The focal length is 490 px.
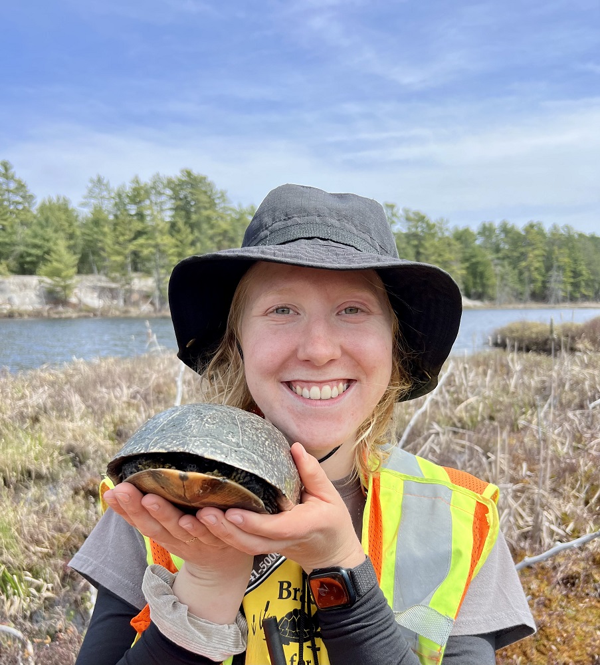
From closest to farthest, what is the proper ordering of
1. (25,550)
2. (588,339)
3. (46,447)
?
(25,550)
(46,447)
(588,339)

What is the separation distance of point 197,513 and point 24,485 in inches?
163

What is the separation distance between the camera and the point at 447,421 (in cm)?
570

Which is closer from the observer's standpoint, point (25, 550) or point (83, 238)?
point (25, 550)

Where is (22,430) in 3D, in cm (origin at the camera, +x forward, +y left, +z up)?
(554, 316, -112)

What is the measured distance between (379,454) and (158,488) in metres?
0.94

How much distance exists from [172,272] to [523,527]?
327 centimetres

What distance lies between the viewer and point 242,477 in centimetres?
120

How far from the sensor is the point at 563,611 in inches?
118

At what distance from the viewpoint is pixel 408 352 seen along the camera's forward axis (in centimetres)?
202

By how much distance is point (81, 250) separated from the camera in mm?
55938

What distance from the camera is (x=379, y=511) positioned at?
168 cm

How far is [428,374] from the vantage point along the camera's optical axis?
2068 mm

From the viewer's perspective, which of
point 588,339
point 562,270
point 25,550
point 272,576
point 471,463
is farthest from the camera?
point 562,270

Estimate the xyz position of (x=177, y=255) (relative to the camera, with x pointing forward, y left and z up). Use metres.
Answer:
(51.19, 12.88, 8.08)

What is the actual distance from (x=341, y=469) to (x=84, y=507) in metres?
2.97

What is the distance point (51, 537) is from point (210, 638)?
8.99 ft

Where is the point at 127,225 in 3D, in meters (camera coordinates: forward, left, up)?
(51.28, 18.16, 11.25)

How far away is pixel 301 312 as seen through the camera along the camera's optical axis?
1561 millimetres

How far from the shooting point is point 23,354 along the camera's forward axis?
14.2 m

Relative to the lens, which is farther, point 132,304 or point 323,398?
point 132,304

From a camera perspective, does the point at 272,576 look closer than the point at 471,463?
Yes

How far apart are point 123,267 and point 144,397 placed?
48.0 meters
